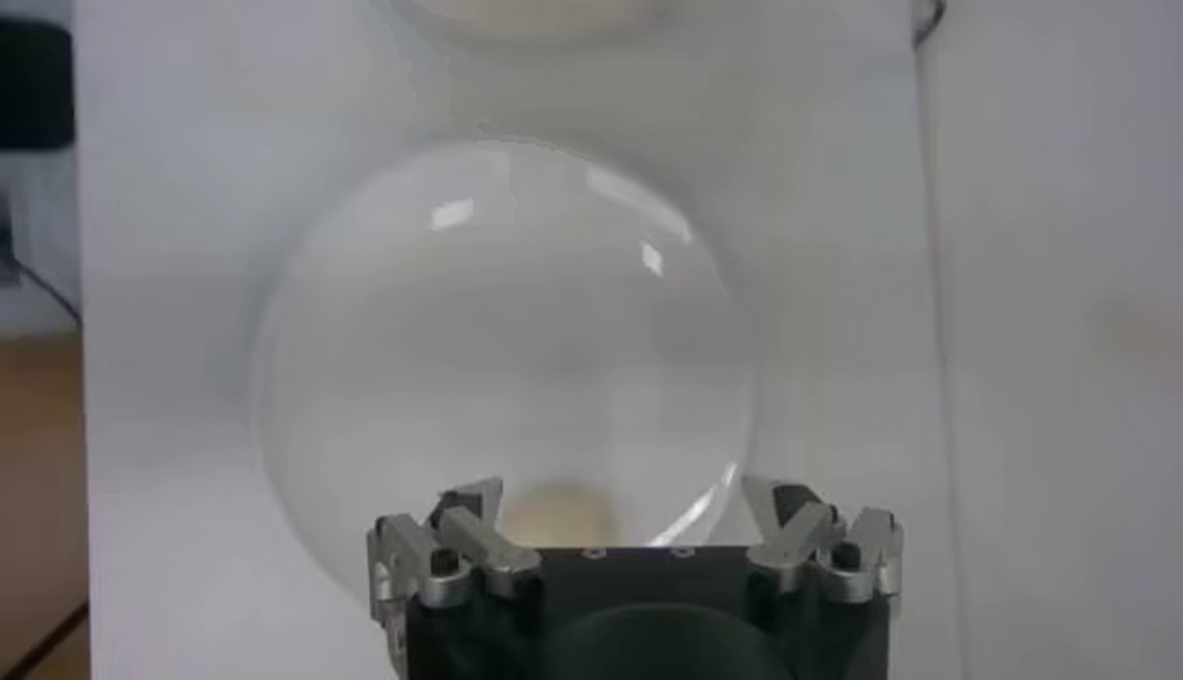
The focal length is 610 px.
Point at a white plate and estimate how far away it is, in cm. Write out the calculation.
Pixel: (503, 337)
Endpoints: (253, 394), (740, 316)
Apparent size = √((740 - 253)² + (394 - 316)²) = 493 px
Actual size ≈ 31.8 cm
Distance = focal length × actual size / apparent size = 610 × 31.8 / 493 = 39.3 cm
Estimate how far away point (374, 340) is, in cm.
38.1
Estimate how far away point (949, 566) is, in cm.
48.6
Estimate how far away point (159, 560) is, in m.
0.351
